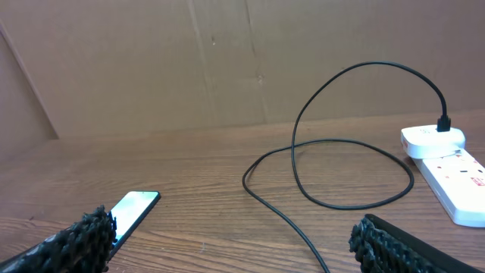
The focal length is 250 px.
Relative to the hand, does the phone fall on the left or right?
Left.

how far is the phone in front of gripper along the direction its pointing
Approx. 262 mm.

